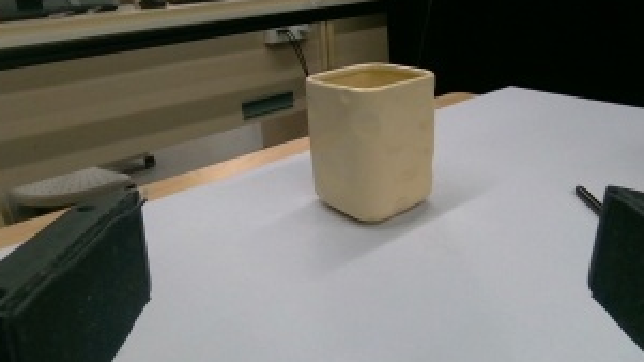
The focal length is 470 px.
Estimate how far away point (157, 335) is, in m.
0.268
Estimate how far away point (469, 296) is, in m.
0.279
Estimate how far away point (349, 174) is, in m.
0.351
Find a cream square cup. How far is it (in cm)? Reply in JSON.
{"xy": [371, 99], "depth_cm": 31.9}
